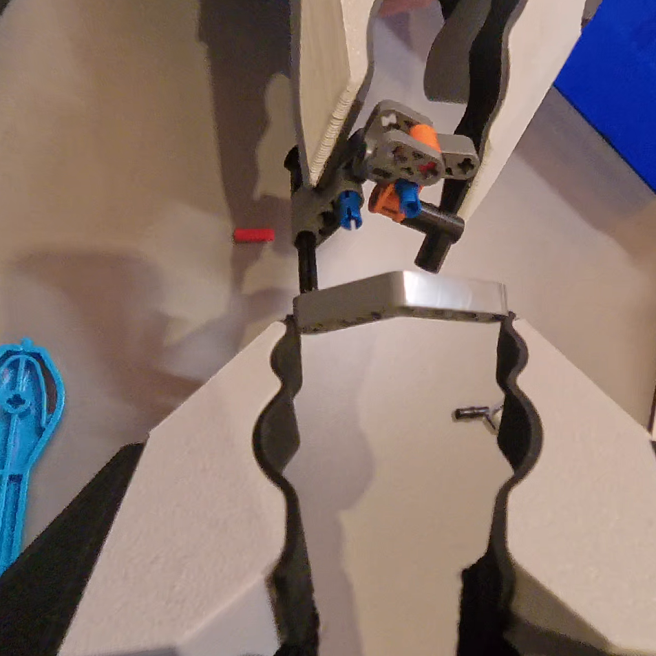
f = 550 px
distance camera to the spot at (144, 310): 22 cm
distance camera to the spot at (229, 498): 8 cm
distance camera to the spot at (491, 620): 22 cm
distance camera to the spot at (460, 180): 14 cm
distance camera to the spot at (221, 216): 24 cm
